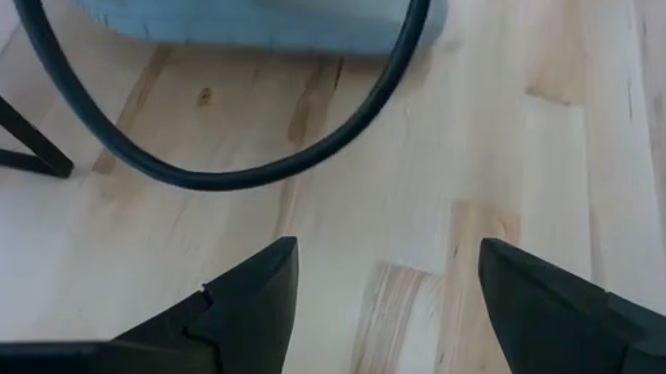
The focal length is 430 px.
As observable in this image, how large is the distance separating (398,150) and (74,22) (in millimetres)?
246

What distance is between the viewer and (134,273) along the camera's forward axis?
0.234 m

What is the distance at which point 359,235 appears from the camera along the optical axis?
248 millimetres

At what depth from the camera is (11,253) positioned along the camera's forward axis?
0.773 ft

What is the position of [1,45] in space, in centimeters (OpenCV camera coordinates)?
(-22.4, -9.6, 29.4)

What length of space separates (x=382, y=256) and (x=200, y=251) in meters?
0.102

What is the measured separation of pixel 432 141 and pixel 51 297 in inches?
9.25

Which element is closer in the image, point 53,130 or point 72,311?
point 72,311

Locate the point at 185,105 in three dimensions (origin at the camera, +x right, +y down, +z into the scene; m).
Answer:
(-0.096, -0.053, 0.280)

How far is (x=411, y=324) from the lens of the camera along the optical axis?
0.749ft

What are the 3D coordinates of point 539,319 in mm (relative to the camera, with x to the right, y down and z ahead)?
(38, 25, 77)

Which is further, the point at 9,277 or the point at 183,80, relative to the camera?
the point at 183,80

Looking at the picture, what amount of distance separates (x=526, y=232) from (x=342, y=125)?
0.133 m

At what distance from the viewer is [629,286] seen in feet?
0.793

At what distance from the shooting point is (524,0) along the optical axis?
1.105 ft

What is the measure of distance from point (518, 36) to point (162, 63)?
10.38 inches

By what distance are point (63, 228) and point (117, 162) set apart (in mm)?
47

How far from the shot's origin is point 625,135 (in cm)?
28.6

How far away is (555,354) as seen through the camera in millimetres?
73

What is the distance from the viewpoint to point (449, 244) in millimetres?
248
